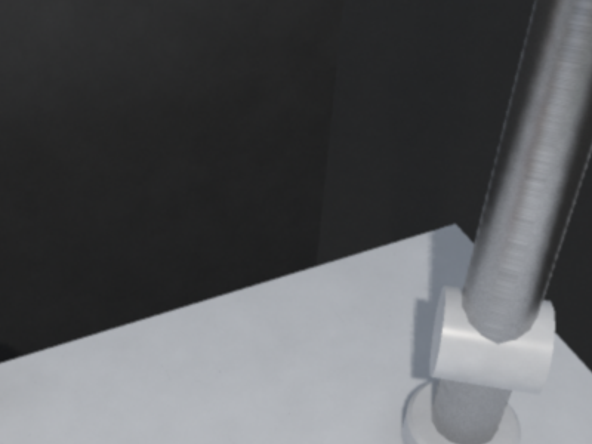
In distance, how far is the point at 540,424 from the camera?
823mm

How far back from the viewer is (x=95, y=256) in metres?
1.217

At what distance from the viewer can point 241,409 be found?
81.1 centimetres

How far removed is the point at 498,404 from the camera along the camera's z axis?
0.724 metres

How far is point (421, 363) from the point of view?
2.840 ft

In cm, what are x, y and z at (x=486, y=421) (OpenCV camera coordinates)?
(15.2, 16.0, 73.4)

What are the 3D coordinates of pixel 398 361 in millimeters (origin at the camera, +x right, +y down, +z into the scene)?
(97, 134, 865)

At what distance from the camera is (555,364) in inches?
34.47

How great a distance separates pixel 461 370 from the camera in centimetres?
68.3

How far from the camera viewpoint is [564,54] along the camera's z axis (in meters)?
0.537

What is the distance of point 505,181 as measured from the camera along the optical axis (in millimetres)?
602
